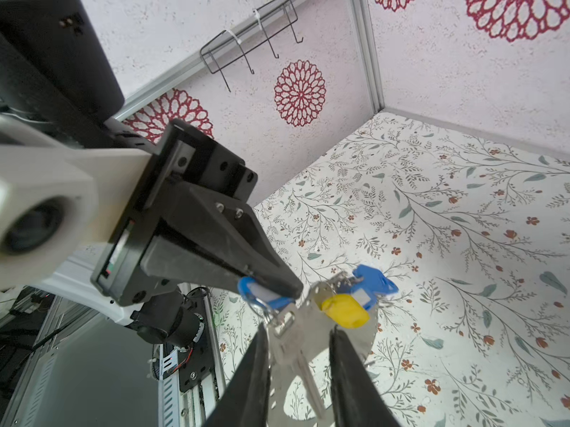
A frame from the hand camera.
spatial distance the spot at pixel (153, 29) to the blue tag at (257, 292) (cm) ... 62.5
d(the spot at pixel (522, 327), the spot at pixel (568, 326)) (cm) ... 4.6
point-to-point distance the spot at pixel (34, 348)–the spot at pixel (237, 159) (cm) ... 104.4
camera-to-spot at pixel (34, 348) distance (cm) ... 79.3
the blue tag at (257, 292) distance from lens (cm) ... 12.2
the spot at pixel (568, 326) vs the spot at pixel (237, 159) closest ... spot at pixel (237, 159)
